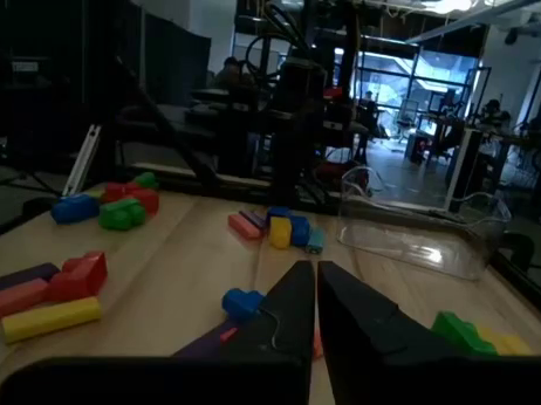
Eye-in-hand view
Which side border of the image, right or left, has less space between it and the green block at pixel 457,329? right
If a flashlight at the red block at pixel 77,285 were aimed straight at the green block at pixel 457,329, which way across the photo would its beam point, right or left? right
